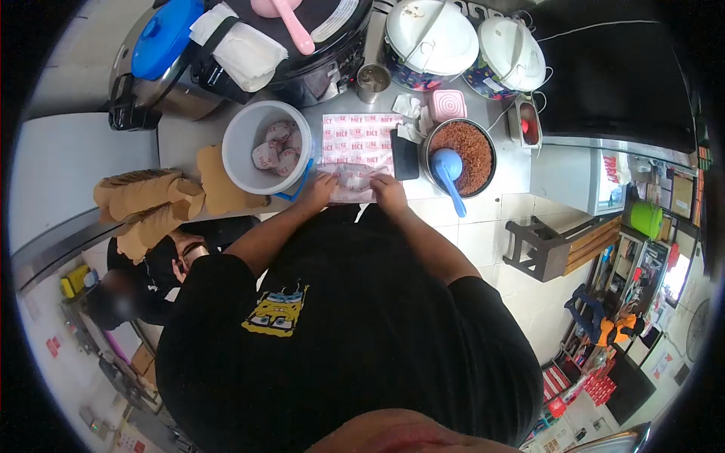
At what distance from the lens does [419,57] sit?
1.396 feet

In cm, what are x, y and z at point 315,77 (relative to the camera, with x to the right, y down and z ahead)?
(-13.3, -39.3, 52.5)

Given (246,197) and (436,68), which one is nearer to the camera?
(436,68)

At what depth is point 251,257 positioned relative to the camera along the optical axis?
17.19 inches

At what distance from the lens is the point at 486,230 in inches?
66.48

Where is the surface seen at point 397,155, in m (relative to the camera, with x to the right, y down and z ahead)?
(0.102, -0.214, 0.707)

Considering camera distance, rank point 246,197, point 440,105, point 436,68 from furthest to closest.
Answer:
point 246,197, point 440,105, point 436,68

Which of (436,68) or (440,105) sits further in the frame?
(440,105)

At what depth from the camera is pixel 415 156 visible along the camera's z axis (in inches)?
27.81

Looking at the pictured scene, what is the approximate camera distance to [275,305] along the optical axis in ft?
0.82

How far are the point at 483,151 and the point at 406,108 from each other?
0.885ft

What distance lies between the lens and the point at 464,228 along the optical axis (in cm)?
167.4

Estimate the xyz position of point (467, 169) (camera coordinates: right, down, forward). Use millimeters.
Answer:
(300, -158, 624)

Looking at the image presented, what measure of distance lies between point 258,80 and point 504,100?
31.43 inches

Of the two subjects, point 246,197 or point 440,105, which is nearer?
point 440,105

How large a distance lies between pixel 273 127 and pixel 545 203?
6.570 ft

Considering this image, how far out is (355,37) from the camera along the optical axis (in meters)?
0.33

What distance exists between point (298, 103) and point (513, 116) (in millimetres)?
753

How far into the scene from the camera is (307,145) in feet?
1.55

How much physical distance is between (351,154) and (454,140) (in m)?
0.32

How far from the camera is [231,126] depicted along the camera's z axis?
439 mm

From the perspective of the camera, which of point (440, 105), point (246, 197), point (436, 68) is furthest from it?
point (246, 197)

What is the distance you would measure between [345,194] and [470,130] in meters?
0.43
